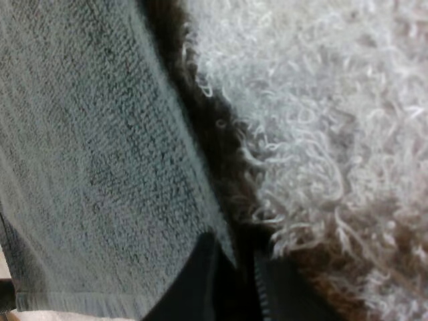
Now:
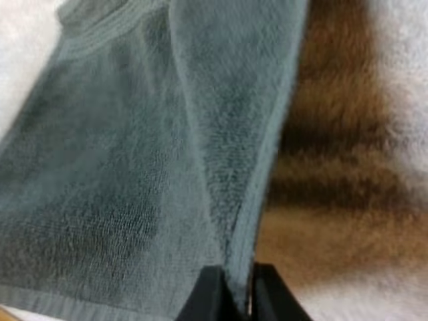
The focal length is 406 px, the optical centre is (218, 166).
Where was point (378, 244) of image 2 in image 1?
out of view
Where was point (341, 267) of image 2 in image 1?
out of view
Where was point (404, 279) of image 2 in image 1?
out of view
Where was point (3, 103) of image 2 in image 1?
out of view
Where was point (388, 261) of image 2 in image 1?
out of view
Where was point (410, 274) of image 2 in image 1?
out of view
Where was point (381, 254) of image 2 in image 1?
out of view
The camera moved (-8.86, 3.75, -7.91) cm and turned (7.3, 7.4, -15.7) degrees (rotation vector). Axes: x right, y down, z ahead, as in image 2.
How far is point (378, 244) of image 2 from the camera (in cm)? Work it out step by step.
Match in image 1: out of view, so can't triangulate
Depth: about 19.7 cm
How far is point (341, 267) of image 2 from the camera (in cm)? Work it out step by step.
Match in image 1: out of view, so can't triangulate
Depth: about 20.9 cm
